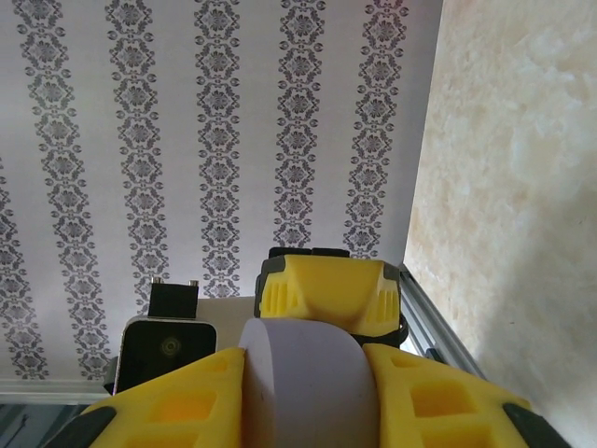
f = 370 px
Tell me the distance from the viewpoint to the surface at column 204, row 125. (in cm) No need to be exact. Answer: Its depth is about 63 cm.
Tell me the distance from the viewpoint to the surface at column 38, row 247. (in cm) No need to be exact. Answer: Its depth is about 69 cm.
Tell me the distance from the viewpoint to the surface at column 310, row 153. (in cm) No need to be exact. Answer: Its depth is about 65 cm.
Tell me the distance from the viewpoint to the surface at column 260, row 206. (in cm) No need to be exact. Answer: Its depth is about 68 cm.
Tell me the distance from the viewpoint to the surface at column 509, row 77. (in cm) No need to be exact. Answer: Its depth is about 37 cm.
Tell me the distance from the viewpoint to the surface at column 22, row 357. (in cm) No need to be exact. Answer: Its depth is about 76 cm.
